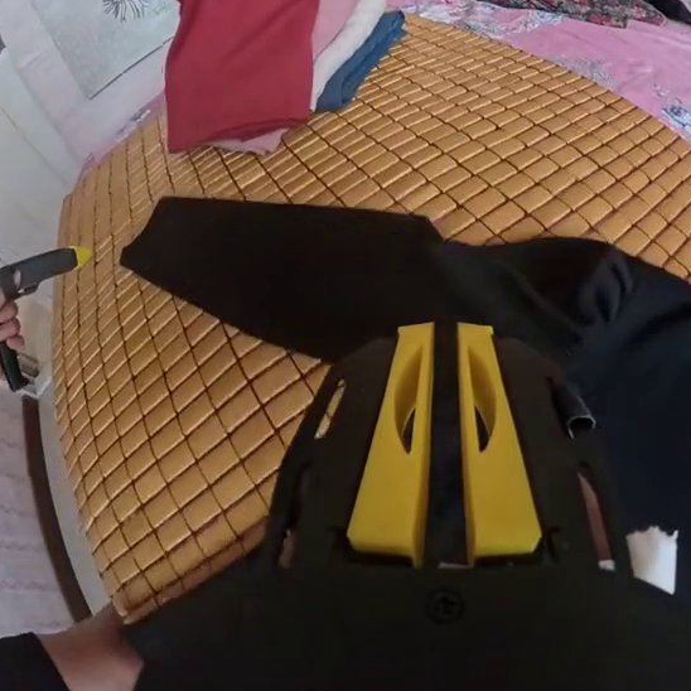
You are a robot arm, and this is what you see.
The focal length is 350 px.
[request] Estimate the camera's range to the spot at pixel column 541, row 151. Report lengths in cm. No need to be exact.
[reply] I'd estimate 33 cm.
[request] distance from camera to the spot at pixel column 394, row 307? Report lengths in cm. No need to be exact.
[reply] Approximately 31 cm.
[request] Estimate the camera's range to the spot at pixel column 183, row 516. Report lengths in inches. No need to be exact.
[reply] That's 12 in.
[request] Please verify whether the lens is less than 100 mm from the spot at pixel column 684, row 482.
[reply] No.
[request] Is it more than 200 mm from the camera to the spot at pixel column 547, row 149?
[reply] Yes.
